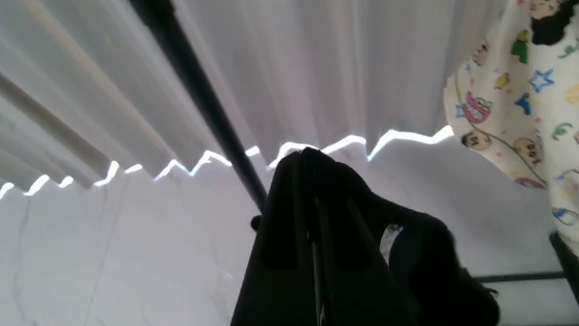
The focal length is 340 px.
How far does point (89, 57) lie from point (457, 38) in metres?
1.06

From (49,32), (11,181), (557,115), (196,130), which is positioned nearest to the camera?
(557,115)

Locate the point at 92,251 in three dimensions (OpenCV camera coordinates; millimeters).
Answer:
(-834, 373, 1365)

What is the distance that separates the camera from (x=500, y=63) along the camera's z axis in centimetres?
44.5

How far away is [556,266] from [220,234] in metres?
1.10

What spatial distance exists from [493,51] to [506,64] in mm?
22

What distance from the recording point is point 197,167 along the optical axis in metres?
1.45

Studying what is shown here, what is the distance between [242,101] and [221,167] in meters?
0.39

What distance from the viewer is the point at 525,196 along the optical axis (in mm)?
1147

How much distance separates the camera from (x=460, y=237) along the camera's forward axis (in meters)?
1.12

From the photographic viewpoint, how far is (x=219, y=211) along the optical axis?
134.0cm

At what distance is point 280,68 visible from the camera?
40.65 inches

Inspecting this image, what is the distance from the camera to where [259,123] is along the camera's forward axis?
1.25 meters

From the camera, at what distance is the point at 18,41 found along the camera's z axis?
91.0 cm

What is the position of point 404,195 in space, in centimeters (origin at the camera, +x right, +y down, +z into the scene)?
(41.3, 12.0, 123.1)

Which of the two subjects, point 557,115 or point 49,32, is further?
point 49,32

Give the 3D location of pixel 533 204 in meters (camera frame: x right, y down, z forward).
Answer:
(0.804, 0.137, 1.134)

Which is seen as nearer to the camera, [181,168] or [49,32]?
[49,32]

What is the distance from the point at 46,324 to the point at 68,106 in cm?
86.2

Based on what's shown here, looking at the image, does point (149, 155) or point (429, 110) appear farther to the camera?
point (149, 155)

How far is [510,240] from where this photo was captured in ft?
3.59

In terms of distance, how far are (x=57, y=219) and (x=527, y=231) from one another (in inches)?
73.40

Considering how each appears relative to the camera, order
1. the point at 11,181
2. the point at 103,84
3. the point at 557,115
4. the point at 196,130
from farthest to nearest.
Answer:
the point at 11,181 > the point at 196,130 > the point at 103,84 > the point at 557,115
